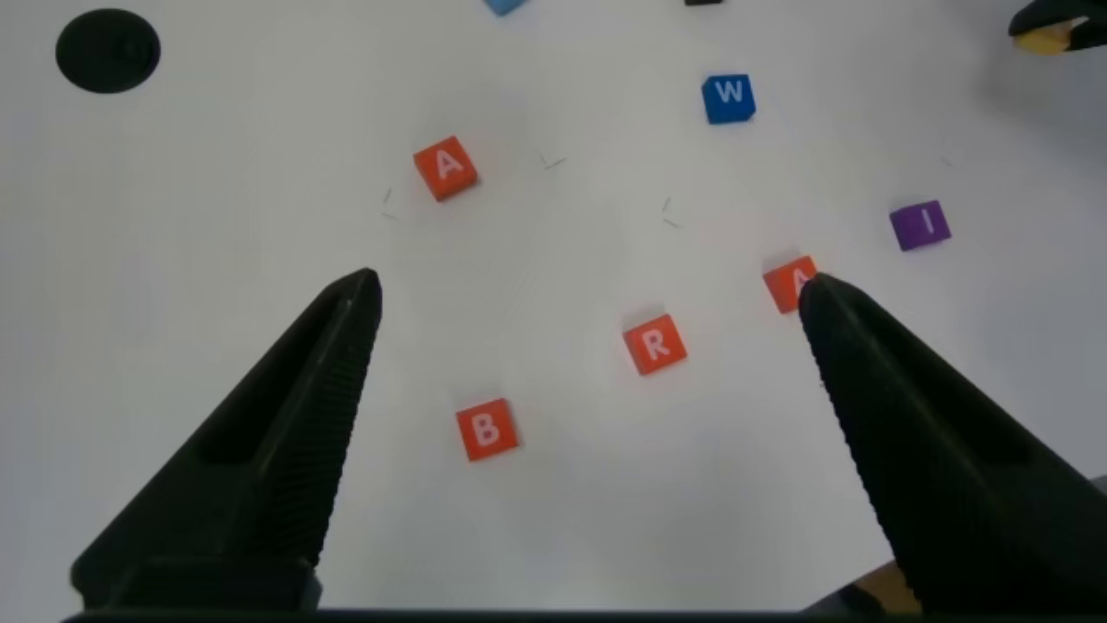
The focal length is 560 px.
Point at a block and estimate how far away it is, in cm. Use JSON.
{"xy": [443, 163], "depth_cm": 34.7}
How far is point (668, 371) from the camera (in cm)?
36.0
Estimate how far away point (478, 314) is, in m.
0.349
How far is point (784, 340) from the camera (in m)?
0.375
